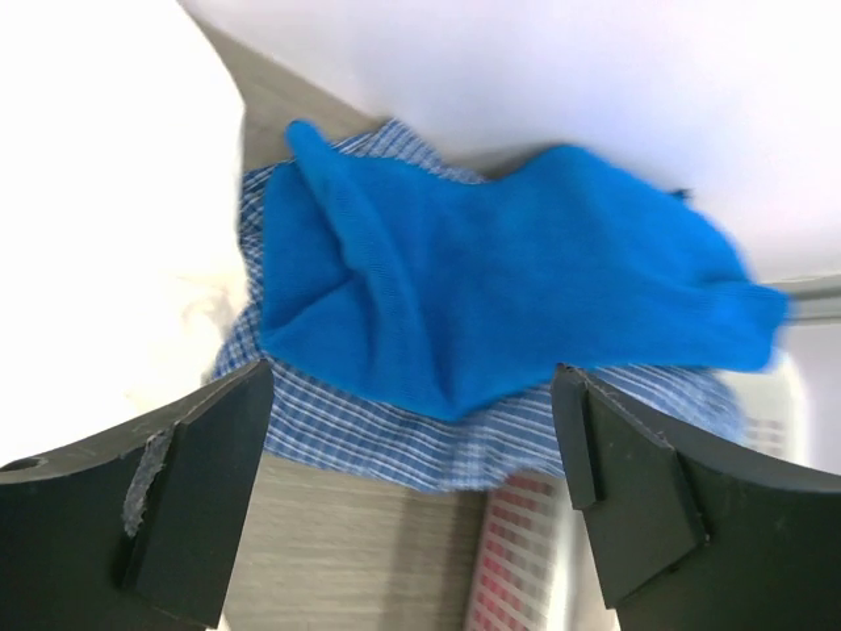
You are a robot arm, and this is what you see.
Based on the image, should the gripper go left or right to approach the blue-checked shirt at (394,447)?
Left.
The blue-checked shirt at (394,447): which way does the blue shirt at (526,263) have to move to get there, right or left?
Left.
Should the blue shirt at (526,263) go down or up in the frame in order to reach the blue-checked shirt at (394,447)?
Down.
